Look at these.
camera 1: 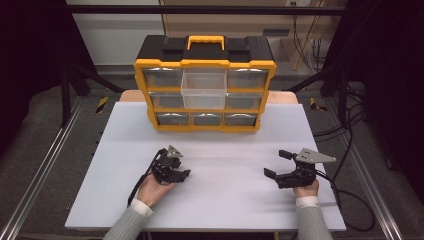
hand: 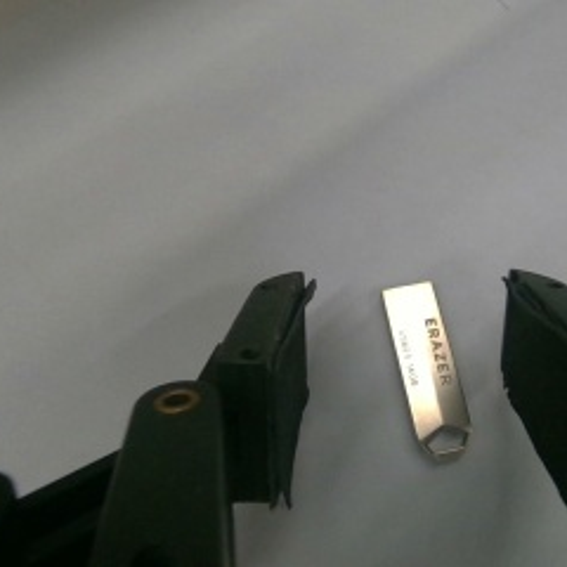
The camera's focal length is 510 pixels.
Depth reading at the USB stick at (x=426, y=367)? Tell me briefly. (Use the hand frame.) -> The camera is separated from the USB stick at (x=426, y=367) by 11.4 cm.
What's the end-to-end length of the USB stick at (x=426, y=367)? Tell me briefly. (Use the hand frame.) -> The longest visible dimension of the USB stick at (x=426, y=367) is 3.9 cm.
